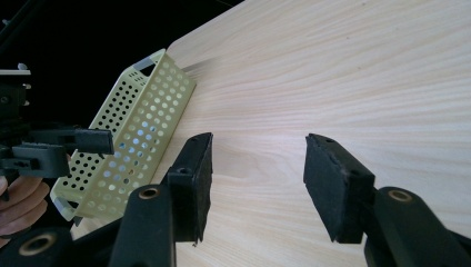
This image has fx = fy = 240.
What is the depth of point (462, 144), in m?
0.151
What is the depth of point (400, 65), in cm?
20.2
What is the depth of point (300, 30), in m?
0.319
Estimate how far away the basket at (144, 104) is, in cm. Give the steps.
Physical span ≈ 27.0 cm
Edge pixels: (82, 217), (174, 63)
Span in the image = √((174 − 82)² + (217 − 63)²) = 179 px
Distance = focal length × physical span ÷ span in the image = 240 × 27.0 ÷ 179 = 36.2 cm
